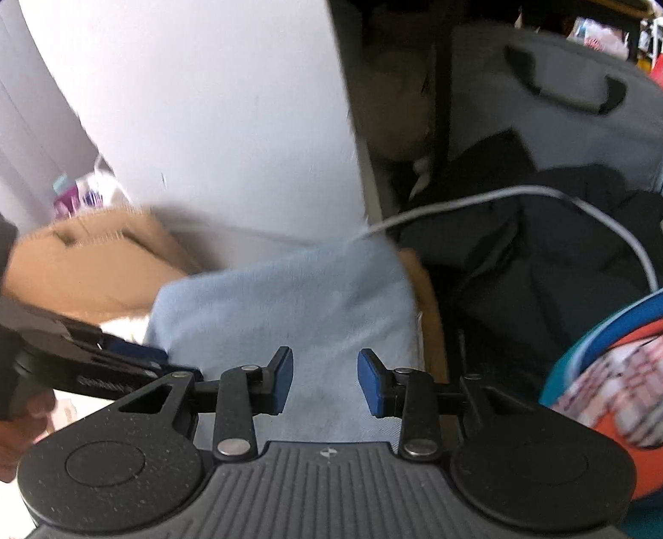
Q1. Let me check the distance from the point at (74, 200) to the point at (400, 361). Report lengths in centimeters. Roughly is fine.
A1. Approximately 49 cm.

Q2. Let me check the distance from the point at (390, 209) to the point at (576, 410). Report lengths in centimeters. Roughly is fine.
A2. Approximately 44 cm.

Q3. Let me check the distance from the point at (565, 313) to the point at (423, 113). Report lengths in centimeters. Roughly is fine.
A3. Approximately 34 cm.

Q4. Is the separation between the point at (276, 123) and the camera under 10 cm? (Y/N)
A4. N.

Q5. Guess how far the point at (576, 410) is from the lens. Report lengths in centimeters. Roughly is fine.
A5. Approximately 10 cm.

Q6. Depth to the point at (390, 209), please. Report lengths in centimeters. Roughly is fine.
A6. Approximately 51 cm.

